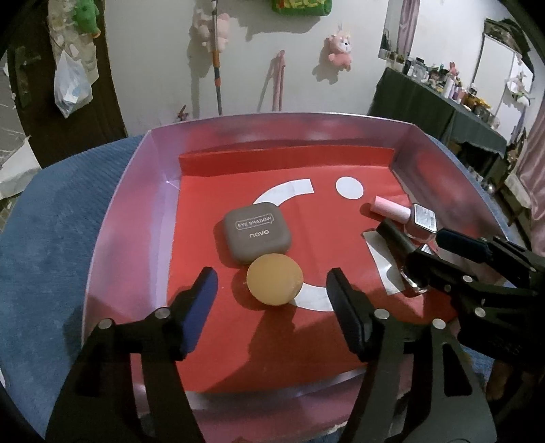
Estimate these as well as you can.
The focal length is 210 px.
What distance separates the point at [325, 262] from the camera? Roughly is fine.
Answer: 6 in
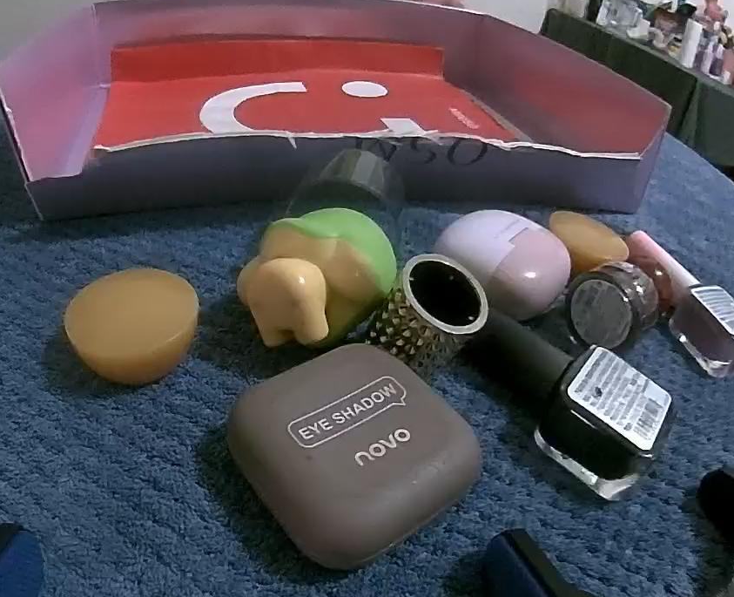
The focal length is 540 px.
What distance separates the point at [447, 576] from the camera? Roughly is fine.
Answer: 4 in
